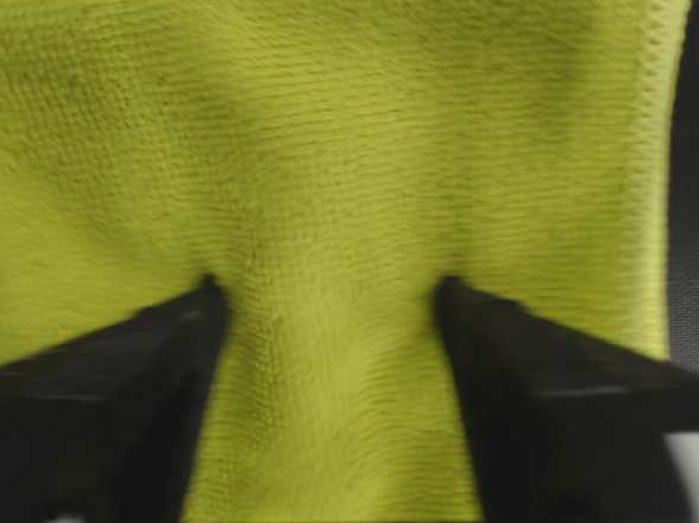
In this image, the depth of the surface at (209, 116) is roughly 5.9 inches.
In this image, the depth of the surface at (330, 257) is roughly 6.2 inches.
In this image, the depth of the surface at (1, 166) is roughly 6.1 inches.
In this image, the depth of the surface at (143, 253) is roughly 6.2 inches.
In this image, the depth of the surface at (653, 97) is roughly 4.8 inches.
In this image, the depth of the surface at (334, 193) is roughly 6.1 inches.
